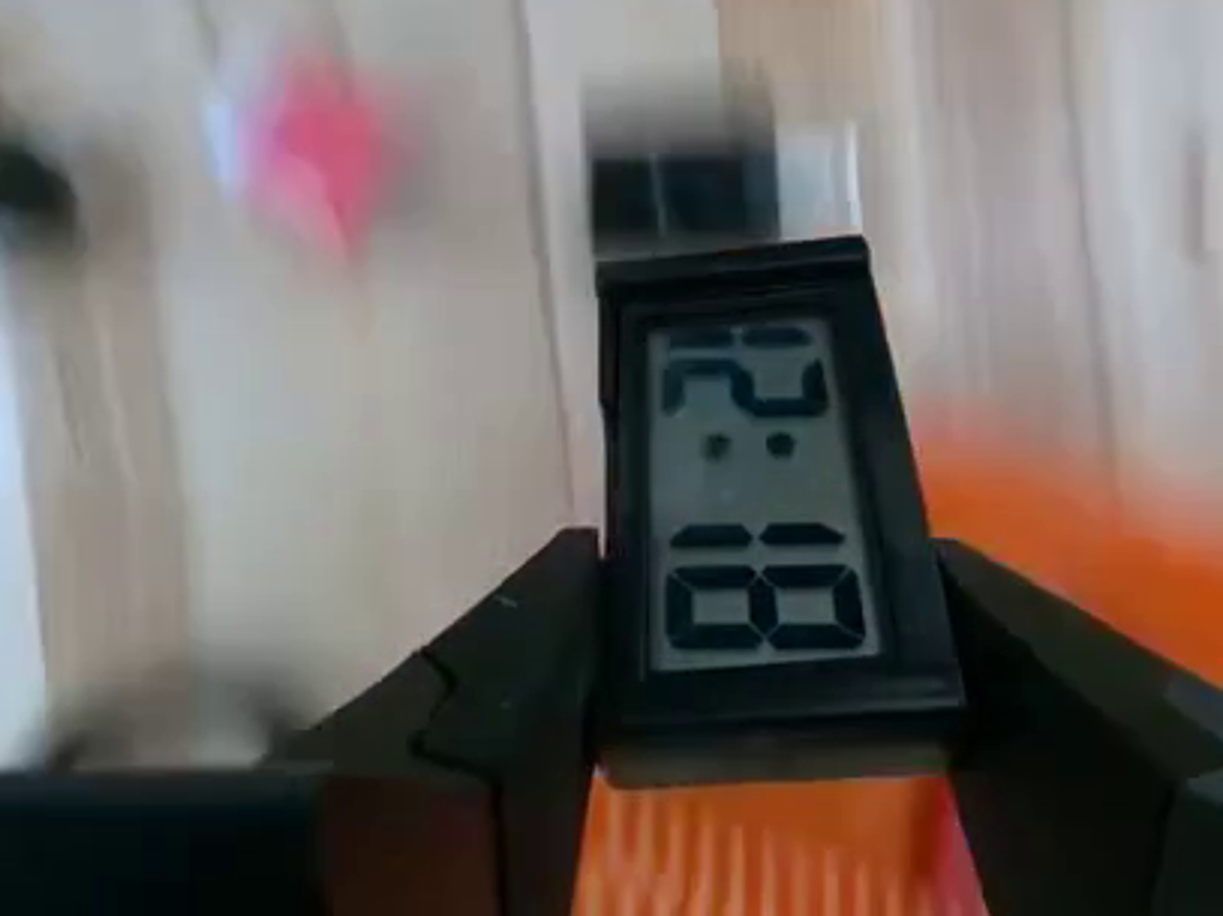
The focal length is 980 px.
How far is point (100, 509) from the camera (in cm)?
23.4
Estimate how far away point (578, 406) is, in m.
0.23
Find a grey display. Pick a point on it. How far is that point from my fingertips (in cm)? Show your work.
Where the fingertips would meet: pixel (764, 576), depth ≈ 10.9 cm
Grey display: pixel (758, 542), depth ≈ 9.7 cm
Forward = object depth - fingertip depth = 9.7 - 10.9 = -1.2 cm
Right of the fingertips ≈ -0.2 cm
Down from the fingertips ≈ -0.5 cm
Distance = √(forward² + right² + down²) = √((-1.2)² + (-0.2)² + (-0.5)²) = 1.3 cm
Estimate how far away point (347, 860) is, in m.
0.04
